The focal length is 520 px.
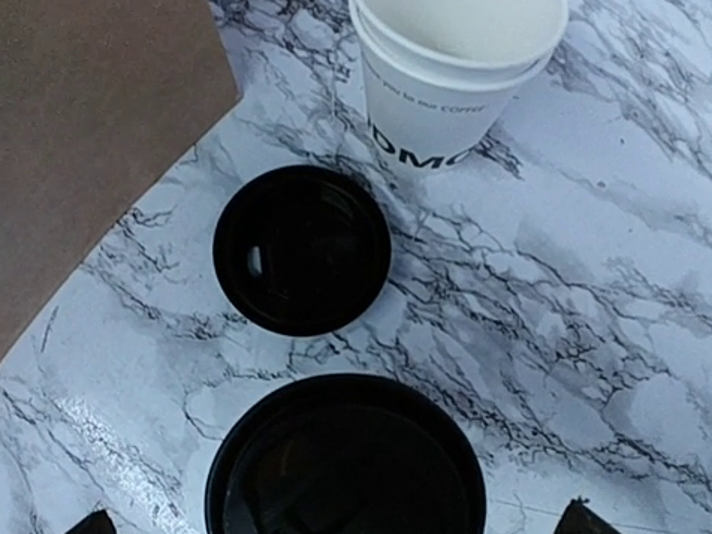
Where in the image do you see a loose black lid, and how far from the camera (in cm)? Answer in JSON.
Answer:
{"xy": [301, 249], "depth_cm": 27.3}

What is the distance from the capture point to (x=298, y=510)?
0.137 metres

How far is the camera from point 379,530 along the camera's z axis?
5.34 inches

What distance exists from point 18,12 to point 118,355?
0.186m

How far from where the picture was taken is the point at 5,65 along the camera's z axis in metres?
0.152

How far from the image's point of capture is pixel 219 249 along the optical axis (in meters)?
0.256

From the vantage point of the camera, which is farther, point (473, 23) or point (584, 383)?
point (584, 383)

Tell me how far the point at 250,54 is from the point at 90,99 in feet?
0.447

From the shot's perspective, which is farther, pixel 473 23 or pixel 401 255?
pixel 401 255

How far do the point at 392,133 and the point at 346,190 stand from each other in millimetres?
39

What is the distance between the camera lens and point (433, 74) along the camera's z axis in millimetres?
181

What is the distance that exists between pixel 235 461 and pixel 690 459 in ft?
0.898

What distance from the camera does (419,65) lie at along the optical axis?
0.178 m

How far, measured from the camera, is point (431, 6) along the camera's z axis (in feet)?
0.667

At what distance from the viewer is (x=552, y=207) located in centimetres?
29.3

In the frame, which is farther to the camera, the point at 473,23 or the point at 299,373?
the point at 299,373

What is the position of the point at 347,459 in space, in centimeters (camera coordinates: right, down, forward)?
(-0.2, 5.5, 14.0)

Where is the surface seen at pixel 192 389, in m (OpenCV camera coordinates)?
(-0.087, 0.065, 0.259)
